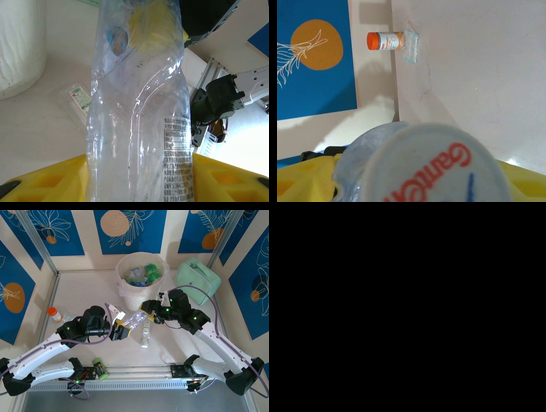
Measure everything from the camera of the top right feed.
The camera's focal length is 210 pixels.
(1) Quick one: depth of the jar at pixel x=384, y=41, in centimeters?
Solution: 60.5 cm
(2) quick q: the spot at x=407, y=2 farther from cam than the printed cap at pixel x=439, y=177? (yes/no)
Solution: yes
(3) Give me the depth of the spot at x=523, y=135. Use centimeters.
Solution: 35.4 cm
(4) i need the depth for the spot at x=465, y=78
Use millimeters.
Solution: 448 mm
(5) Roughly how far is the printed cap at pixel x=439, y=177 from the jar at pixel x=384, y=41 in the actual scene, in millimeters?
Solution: 587 mm
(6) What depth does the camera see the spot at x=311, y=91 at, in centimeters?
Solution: 66.8 cm
